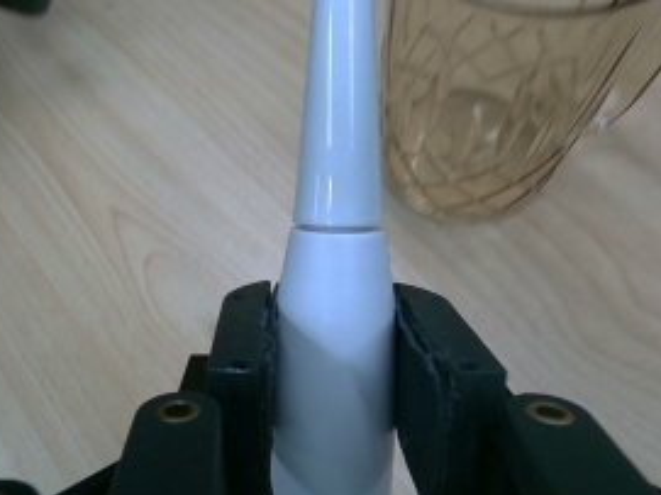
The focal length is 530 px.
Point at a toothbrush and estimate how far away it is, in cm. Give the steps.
Location: (332, 396)
Edge pixels: (279, 291), (391, 294)
Size in pixels = √((391 − 279)² + (294 − 291)²) = 112 px
Real size ≈ 1.9 cm
Depth = focal length × real size ÷ size in pixels = 530 × 1.9 ÷ 112 = 9.0 cm
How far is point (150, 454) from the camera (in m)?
0.06
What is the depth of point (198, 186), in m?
0.23
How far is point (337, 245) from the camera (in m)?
0.09
